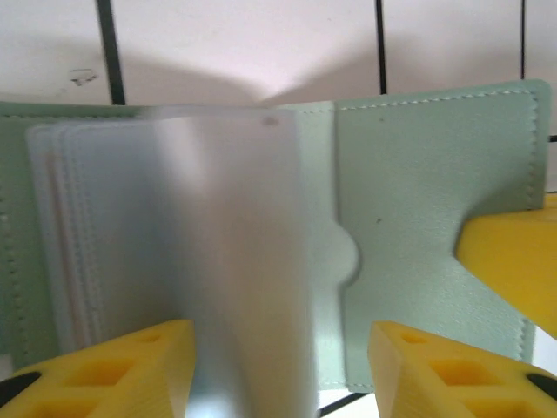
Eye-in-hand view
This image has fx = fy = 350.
The frosted plastic sleeve seen at [236, 262] lies to the gripper's left.
The frosted plastic sleeve seen at [236, 262] is at a depth of 9 centimetres.
